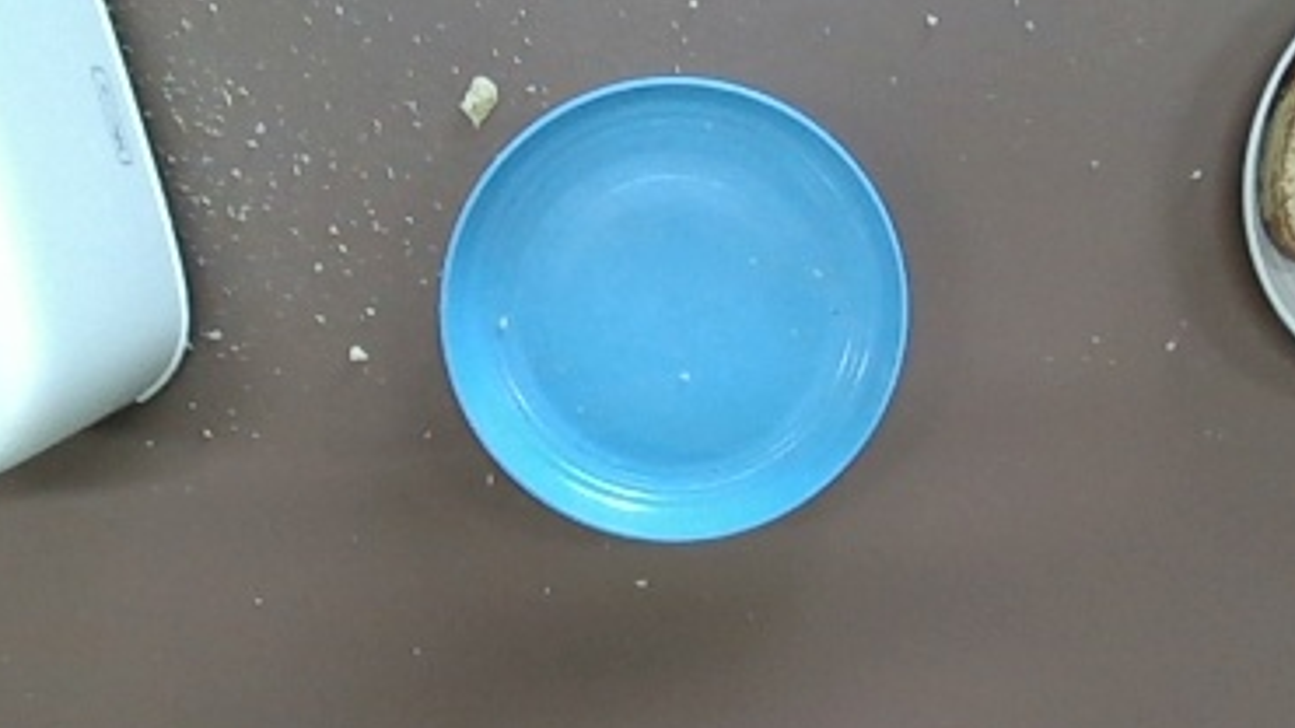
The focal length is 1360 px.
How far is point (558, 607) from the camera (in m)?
0.627
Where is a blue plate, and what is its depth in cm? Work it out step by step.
Location: (677, 274)
Edges: (602, 528), (748, 90)
Size in the image = √((748 − 602)² + (528 − 90)²) = 462 px
Real size ≈ 19.6 cm
Depth = focal length × real size / size in the image = 1360 × 19.6 / 462 = 57.7 cm
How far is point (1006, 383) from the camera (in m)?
0.613
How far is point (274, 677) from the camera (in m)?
0.628
